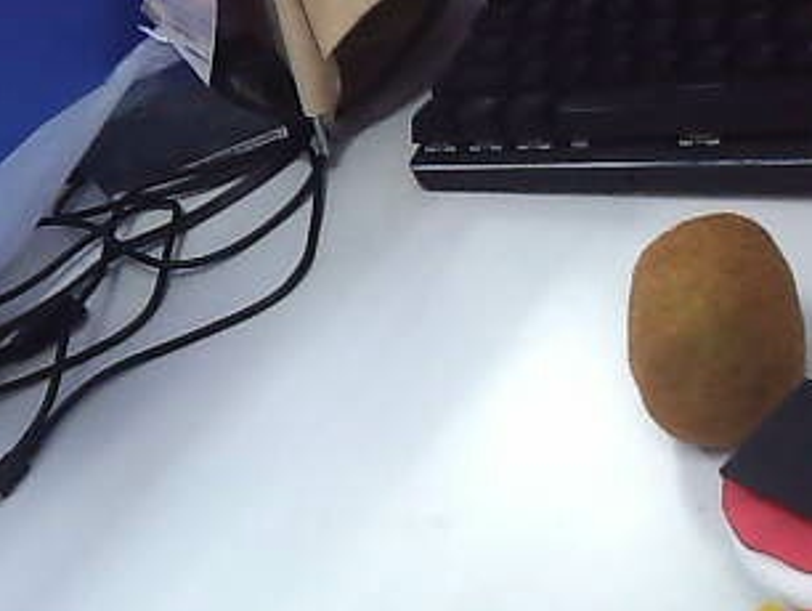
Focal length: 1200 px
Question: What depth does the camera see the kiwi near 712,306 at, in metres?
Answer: 0.342m.

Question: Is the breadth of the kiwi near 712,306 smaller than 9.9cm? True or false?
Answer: True.

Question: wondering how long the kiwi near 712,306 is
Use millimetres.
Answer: 70mm.

